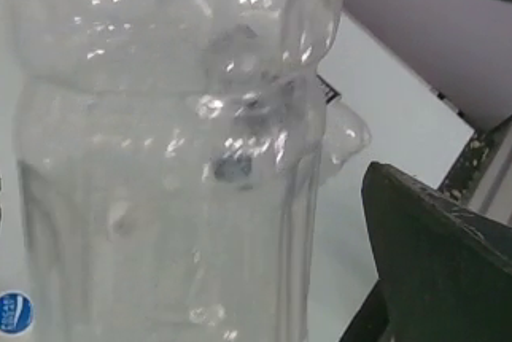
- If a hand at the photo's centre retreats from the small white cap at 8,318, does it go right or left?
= right
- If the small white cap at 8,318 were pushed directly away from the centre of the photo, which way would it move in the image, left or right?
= left
